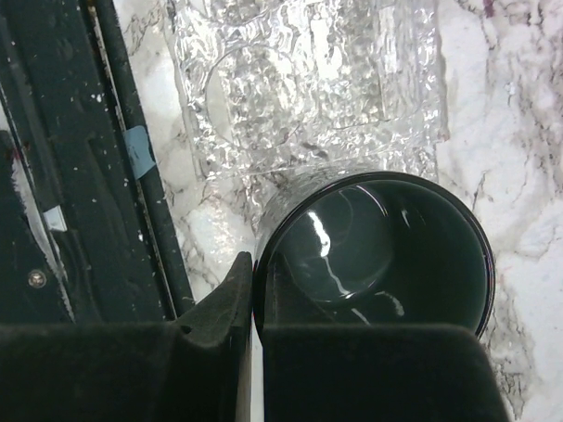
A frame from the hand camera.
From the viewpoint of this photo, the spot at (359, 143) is 8.6 inches away.
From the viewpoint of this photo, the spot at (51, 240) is 9.1 inches away.
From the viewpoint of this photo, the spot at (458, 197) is 8.9 inches away.
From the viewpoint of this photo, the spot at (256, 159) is 8.7 inches away.
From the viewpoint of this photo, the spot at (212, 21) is 8.0 inches away.
